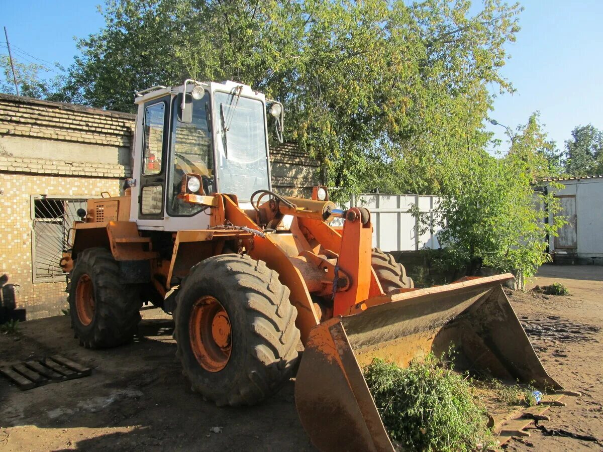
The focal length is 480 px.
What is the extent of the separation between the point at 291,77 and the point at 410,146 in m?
3.28

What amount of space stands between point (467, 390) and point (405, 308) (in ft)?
2.50

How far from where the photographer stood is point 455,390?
140 inches

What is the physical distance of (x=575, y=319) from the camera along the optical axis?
26.1ft

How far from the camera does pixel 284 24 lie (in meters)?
10.3

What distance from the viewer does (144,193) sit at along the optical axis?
5.80m

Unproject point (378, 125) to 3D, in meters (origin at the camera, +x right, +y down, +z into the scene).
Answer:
(1.77, -2.33, 11.04)

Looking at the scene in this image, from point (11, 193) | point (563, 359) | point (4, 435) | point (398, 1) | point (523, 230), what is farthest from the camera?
point (398, 1)

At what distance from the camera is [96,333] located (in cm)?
593

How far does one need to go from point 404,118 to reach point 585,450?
8.28 meters

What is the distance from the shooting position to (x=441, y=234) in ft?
34.9

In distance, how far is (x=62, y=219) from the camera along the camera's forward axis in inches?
344

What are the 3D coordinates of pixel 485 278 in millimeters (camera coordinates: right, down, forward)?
(1598, 461, 4156)

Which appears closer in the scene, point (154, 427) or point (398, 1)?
point (154, 427)

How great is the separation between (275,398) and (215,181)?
7.49 feet

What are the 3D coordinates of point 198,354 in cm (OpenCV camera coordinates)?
(-92, 115, 429)

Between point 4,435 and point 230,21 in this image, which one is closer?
point 4,435

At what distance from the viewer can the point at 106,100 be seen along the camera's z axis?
1711 centimetres

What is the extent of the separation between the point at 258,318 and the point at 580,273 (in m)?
14.3

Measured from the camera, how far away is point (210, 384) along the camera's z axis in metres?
4.00

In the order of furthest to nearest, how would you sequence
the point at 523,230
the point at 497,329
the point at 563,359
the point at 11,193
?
the point at 523,230 → the point at 11,193 → the point at 563,359 → the point at 497,329

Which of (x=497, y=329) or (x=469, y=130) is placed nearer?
(x=497, y=329)

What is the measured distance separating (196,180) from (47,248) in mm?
5385
